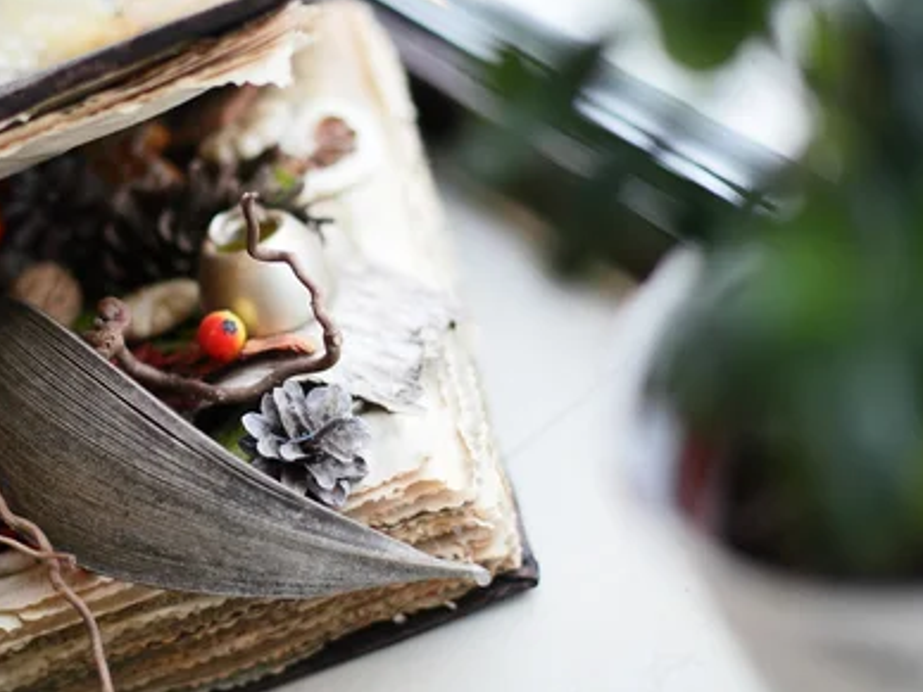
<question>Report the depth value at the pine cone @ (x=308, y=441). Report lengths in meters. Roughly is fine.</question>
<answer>About 0.47 m.</answer>
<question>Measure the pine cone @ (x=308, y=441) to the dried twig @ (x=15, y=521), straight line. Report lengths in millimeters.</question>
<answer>About 62 mm.</answer>
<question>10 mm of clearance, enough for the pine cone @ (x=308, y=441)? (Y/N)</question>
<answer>N.</answer>
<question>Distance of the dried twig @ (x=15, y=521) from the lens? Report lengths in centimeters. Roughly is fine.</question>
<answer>About 47 cm.</answer>
